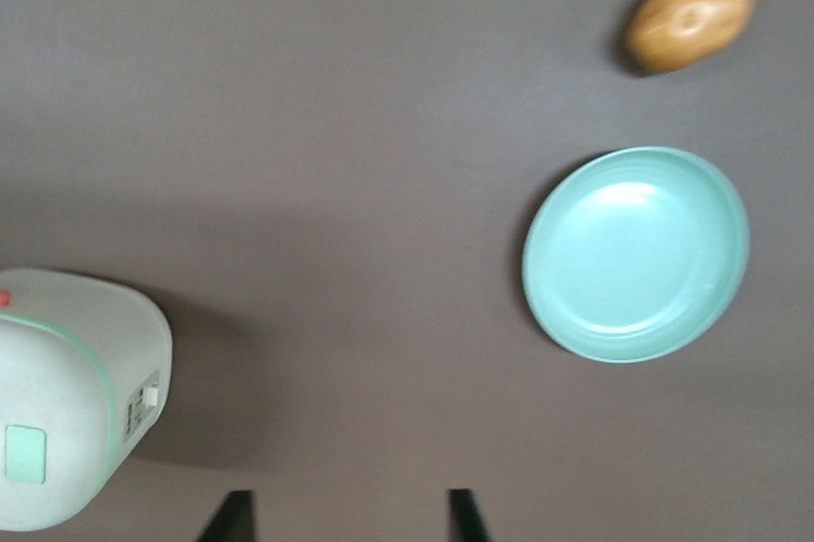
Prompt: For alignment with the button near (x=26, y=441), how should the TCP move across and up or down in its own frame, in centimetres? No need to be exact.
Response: Shift 24 centimetres left and 5 centimetres down.

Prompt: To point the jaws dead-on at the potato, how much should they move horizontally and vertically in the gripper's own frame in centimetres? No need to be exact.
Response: Roughly 23 centimetres right and 24 centimetres up.

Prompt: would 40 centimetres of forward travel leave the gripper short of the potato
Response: Nope.

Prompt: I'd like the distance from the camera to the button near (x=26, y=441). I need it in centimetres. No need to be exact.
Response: 35 centimetres, roughly.

